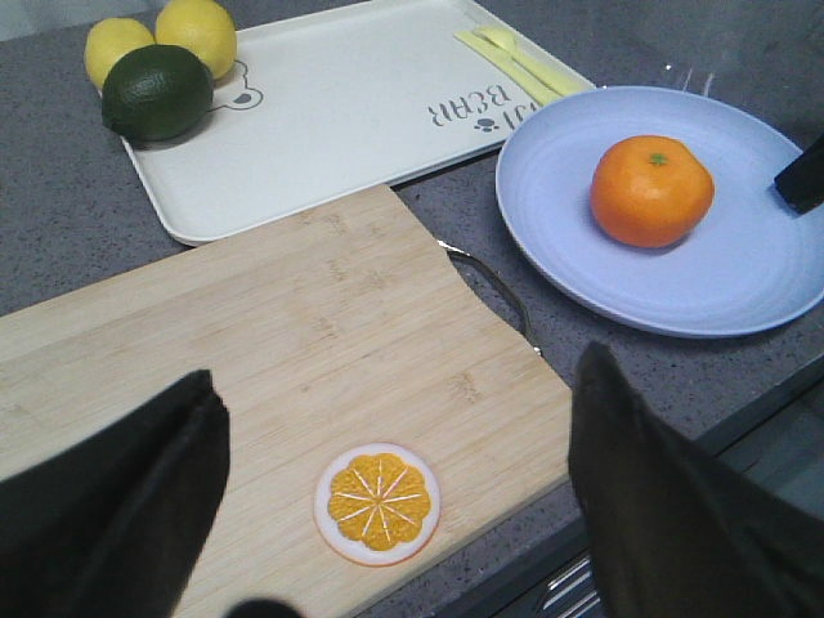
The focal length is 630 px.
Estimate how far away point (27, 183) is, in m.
0.473
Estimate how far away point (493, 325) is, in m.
0.372
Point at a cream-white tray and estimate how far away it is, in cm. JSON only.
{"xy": [339, 102], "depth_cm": 54.9}
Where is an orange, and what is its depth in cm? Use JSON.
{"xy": [650, 192], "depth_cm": 39.6}
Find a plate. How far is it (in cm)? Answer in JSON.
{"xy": [744, 273], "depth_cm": 41.8}
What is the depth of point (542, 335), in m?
0.386
